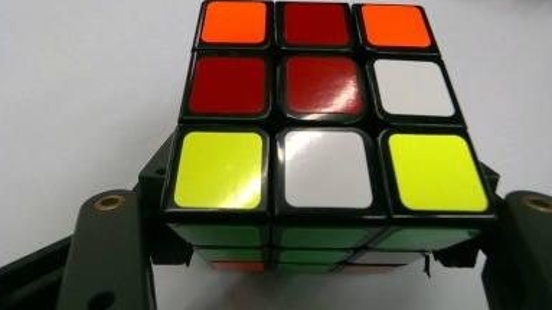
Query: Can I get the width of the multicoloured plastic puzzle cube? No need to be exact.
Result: around 62 mm
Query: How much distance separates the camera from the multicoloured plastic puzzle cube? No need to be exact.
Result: around 60 mm
